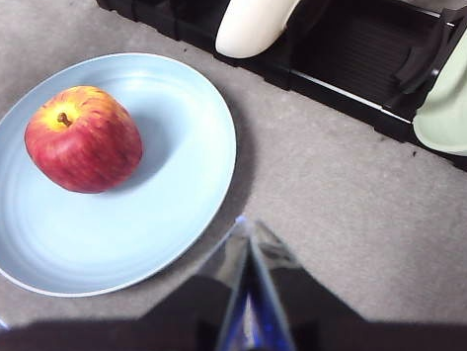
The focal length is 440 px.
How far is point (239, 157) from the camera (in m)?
0.343
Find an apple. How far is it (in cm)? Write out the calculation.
Pixel: (82, 138)
Endpoints: (46, 103), (123, 180)
Apparent size = sqrt((123 - 46)^2 + (180 - 103)^2) = 109 px
Physical size ≈ 7.5 cm
Distance from the camera = focal length * physical size / apparent size = 440 * 7.5 / 109 = 30.3 cm
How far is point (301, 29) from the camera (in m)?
0.339
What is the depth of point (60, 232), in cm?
32.6
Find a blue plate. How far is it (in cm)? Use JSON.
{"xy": [60, 242], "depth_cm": 32.2}
